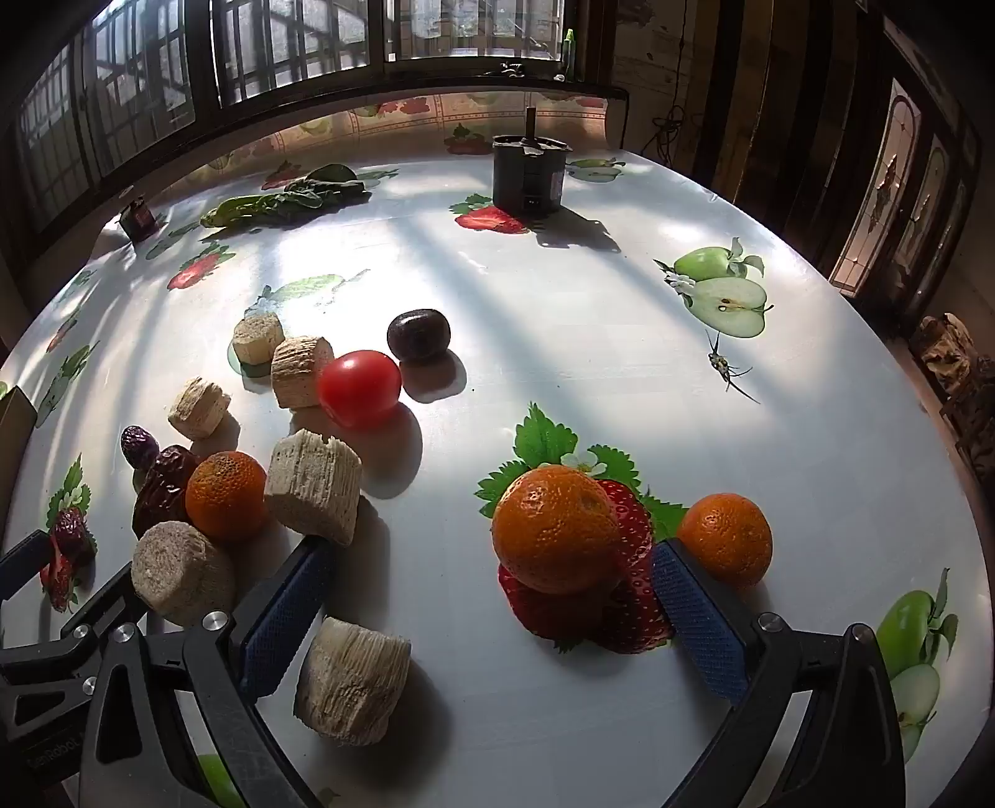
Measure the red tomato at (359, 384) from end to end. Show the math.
Physical span ≈ 2.7 cm
Endpoints: (359, 350), (359, 428)
Span in pixels = 428 - 350 = 78 px
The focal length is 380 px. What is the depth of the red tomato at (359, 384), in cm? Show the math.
Distance = focal length * physical span / span in pixels = 380 * 2.7 / 78 = 13.2 cm
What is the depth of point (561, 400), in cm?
14.8
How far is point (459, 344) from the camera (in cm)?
16.7
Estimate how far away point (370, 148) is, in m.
0.400
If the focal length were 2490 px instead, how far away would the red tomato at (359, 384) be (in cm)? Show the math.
Distance = focal length * physical span / span in pixels = 2490 * 2.7 / 78 = 86.2 cm
